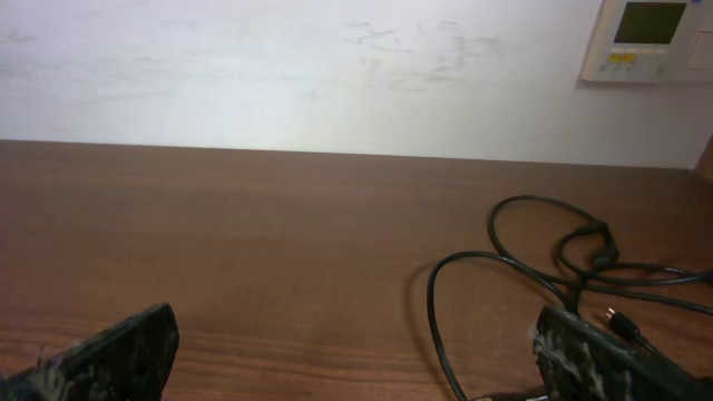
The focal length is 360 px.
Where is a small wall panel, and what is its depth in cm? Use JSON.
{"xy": [652, 39], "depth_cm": 52.8}
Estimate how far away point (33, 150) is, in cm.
61.9
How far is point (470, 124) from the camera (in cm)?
60.7
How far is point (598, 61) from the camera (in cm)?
54.5
